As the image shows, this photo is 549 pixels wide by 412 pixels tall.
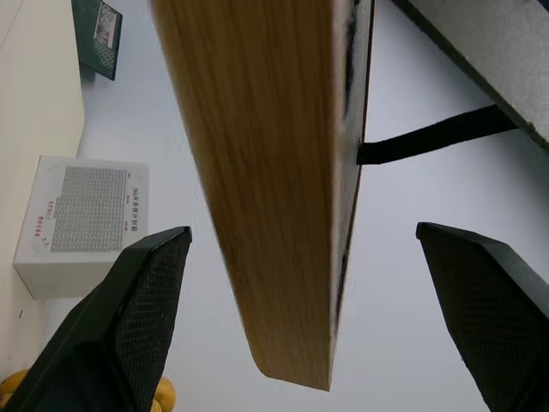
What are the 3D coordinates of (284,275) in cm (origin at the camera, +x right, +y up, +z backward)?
(0.4, -1.8, -8.9)

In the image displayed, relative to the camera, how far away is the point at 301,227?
2.93 inches

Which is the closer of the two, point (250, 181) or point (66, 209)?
point (250, 181)

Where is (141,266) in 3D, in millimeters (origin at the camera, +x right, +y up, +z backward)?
(-27, -13, -71)

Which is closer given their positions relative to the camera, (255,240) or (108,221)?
(255,240)

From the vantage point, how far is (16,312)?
390 millimetres

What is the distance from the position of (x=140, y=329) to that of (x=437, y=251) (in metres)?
0.078

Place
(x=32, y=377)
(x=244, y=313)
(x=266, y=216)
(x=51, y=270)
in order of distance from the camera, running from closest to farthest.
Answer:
(x=32, y=377) → (x=266, y=216) → (x=244, y=313) → (x=51, y=270)

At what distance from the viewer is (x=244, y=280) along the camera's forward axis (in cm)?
9.7

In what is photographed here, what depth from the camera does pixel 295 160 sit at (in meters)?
0.066

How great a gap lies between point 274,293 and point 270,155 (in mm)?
47

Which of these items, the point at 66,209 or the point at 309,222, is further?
the point at 66,209

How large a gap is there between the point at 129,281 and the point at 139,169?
47.3cm

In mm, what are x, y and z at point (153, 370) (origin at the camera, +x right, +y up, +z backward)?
(-26, -36, -73)

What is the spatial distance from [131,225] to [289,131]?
428mm

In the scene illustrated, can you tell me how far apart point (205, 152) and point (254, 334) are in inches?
2.87

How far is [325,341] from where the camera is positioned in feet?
0.353

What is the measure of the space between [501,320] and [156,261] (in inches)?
2.87

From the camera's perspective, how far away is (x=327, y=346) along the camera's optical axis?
0.109m

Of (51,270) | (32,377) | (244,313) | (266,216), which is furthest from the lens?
(51,270)

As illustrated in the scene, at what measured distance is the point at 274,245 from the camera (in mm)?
80

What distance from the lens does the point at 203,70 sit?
0.060 meters

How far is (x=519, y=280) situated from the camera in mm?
65
